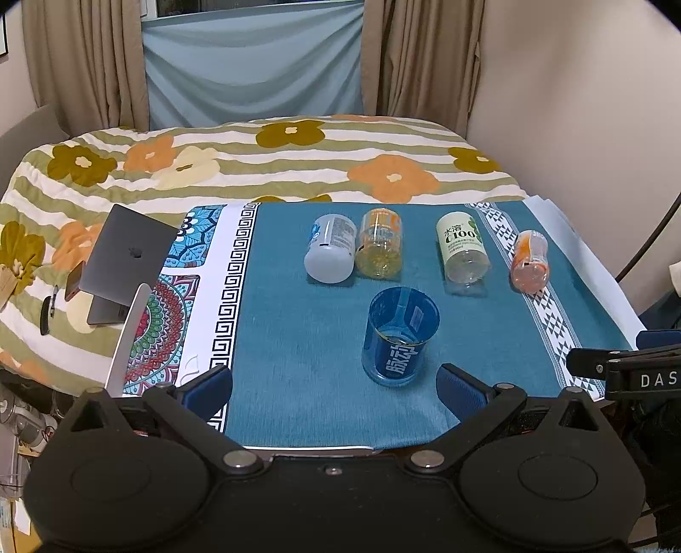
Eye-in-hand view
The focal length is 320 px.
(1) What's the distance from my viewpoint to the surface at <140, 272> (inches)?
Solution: 23.9 in
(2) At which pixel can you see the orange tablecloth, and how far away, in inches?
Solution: I'd need a view that shows the orange tablecloth, and this one doesn't.
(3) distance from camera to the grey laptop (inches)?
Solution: 23.0 in
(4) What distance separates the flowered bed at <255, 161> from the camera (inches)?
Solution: 38.2 in
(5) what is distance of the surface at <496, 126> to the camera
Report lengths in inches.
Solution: 45.2 in
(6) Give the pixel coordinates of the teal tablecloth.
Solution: <297, 340>
